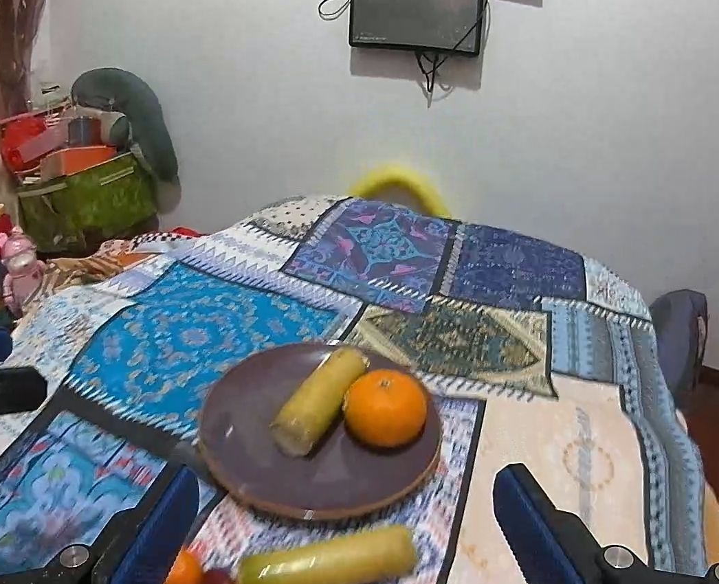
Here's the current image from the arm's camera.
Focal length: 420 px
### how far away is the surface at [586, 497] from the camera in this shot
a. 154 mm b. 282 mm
b

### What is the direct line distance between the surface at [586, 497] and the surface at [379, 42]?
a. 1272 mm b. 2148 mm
a

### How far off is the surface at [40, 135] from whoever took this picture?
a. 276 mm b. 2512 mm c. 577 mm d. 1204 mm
d

